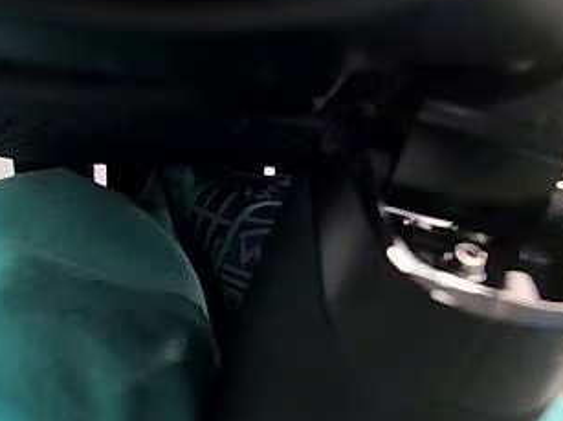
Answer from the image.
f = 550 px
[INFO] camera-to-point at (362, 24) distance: 6 centimetres
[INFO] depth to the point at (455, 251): 6 centimetres
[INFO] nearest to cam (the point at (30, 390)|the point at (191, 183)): the point at (30, 390)
